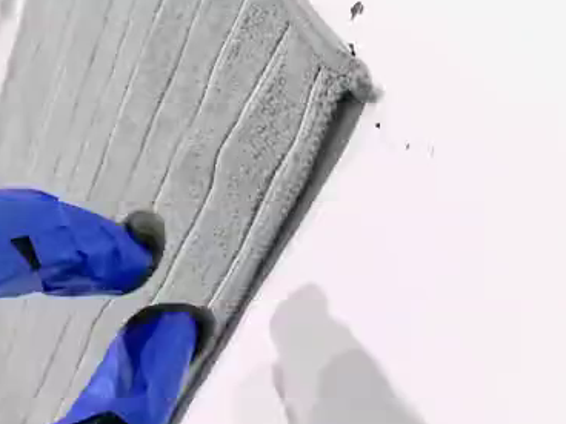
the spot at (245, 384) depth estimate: 16.9 centimetres.
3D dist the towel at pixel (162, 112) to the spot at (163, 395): 13.4 centimetres.
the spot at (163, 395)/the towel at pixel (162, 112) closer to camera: The spot at (163, 395).
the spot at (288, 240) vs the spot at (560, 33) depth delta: 4.7 centimetres.
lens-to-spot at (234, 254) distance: 18.0 centimetres.
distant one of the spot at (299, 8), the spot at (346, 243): The spot at (299, 8).
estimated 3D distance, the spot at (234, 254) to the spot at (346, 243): 4.0 centimetres.
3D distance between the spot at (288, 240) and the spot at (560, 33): 7.4 centimetres.
